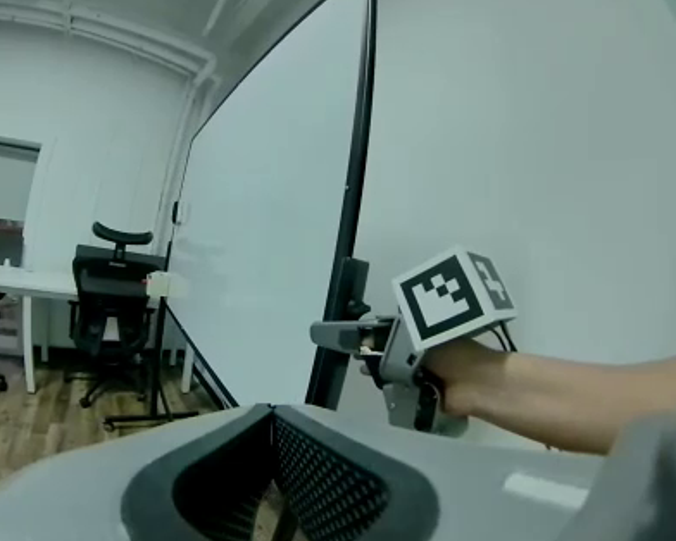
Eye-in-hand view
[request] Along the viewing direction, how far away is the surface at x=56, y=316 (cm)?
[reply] 128.0 centimetres from the camera.
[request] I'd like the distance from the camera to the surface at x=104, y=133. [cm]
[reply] Close to 148.2 centimetres.
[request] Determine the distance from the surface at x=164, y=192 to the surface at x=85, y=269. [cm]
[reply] 115.5 centimetres or so.
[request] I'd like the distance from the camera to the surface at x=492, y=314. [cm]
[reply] Depth: 18.0 centimetres.
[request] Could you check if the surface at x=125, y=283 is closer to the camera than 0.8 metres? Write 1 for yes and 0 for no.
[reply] 0
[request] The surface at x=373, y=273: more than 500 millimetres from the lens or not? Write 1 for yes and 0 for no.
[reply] 1
